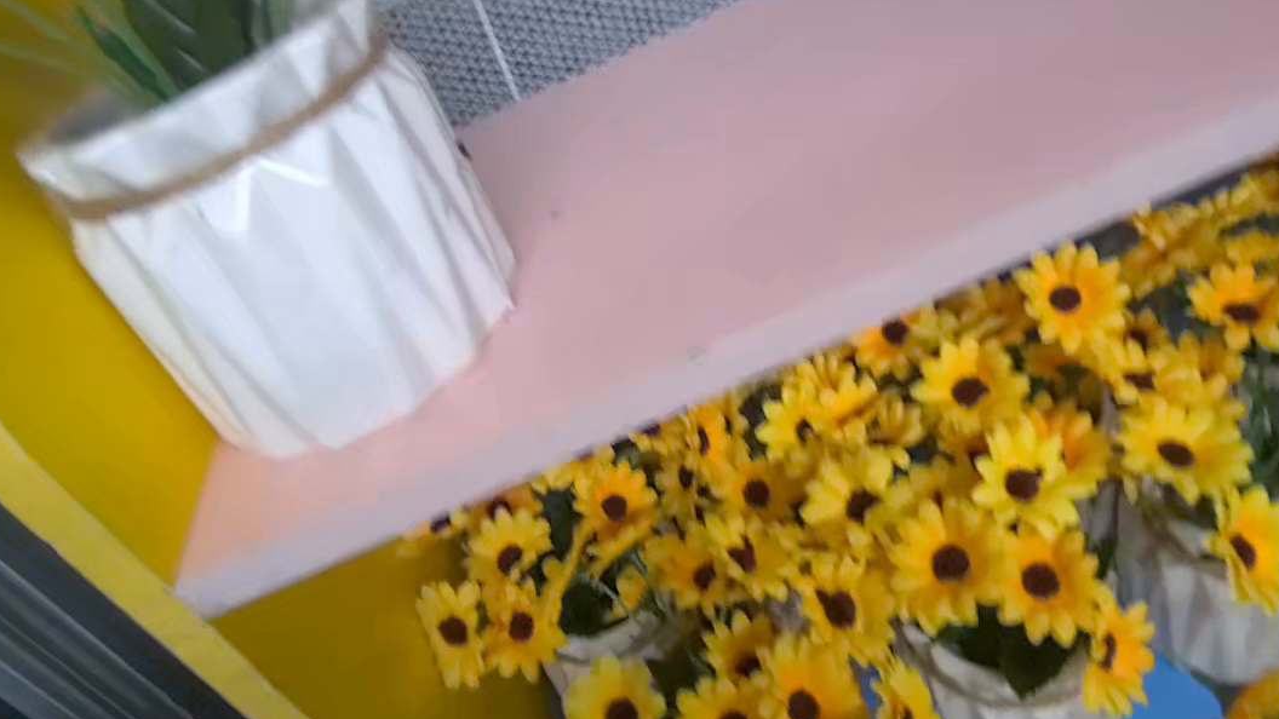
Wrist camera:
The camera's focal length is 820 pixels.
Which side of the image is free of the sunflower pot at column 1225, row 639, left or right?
left
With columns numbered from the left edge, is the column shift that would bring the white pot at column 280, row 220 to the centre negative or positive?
positive
